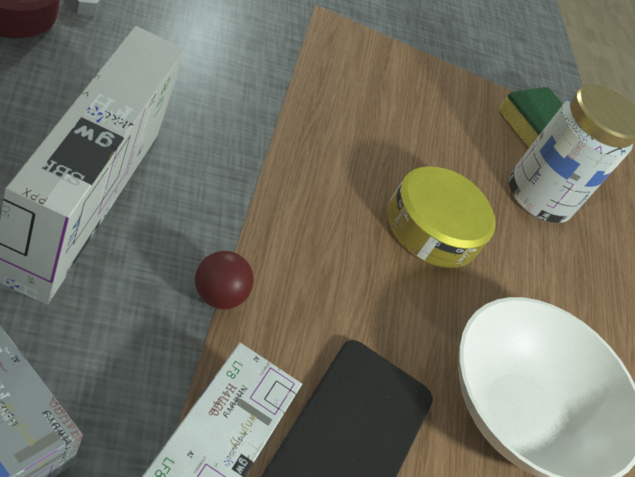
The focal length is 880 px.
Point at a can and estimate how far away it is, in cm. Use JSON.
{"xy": [440, 217], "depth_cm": 69.4}
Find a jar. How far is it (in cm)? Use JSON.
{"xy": [574, 153], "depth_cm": 73.4}
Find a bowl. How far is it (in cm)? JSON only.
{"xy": [547, 390], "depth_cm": 66.3}
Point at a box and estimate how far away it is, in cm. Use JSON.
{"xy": [84, 164], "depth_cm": 52.2}
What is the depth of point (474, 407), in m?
0.578
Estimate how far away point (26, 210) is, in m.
0.500
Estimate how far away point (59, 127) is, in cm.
53.3
